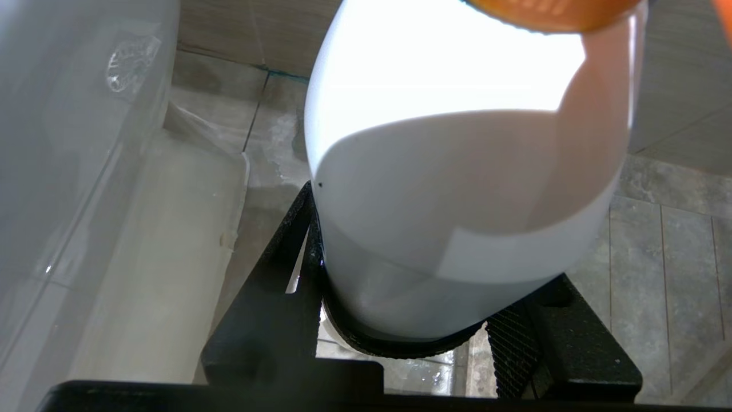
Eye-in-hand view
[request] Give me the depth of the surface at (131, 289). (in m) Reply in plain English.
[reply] The surface at (131, 289) appears at a camera distance of 0.428 metres.
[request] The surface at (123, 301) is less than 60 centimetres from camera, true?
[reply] Yes
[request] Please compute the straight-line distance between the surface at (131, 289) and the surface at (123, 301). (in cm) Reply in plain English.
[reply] The surface at (131, 289) and the surface at (123, 301) are 1.5 centimetres apart.
